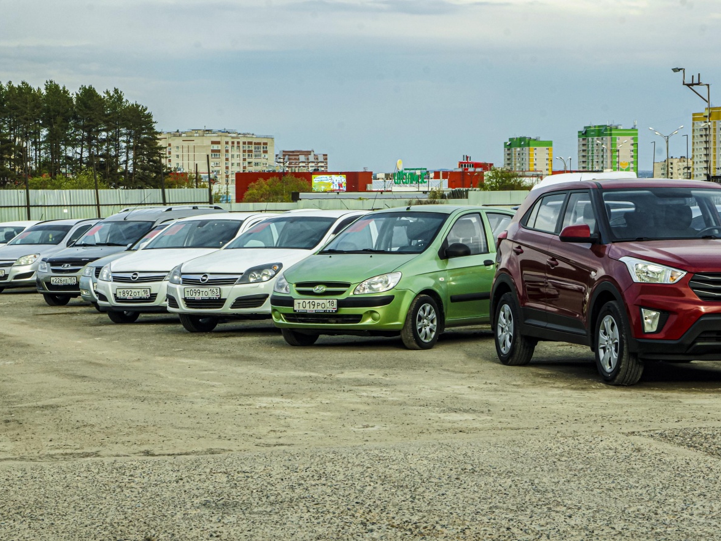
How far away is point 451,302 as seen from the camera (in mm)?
12452

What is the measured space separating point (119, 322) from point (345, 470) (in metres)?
11.2

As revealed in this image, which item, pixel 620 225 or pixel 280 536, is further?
pixel 620 225

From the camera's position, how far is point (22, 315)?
18304mm

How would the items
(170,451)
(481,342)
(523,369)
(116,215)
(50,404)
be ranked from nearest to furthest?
(170,451), (50,404), (523,369), (481,342), (116,215)

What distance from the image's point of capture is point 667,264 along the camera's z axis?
8.52 meters

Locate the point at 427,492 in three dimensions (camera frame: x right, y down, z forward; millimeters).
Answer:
(318, 1053, 5294)

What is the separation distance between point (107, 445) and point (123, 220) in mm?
15328

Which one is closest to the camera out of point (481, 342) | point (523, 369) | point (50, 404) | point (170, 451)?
point (170, 451)

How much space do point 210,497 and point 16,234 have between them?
24.6 m

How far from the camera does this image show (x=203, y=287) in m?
14.0

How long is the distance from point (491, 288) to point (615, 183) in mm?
2267

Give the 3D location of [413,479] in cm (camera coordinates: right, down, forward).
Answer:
(26, 104, 555)

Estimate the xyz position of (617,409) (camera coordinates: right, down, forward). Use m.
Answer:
(1.80, 0.97, 7.78)

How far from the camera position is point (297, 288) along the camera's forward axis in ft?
40.0

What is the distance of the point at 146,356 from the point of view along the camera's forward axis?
11.9 meters

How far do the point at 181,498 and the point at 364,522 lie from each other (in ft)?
3.25

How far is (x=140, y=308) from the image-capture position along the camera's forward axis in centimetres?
1569

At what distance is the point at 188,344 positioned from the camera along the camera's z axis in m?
13.1

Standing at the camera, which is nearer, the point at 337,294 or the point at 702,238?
the point at 702,238

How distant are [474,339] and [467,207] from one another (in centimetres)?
159

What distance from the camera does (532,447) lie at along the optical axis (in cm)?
634

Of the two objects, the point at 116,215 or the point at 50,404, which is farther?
the point at 116,215
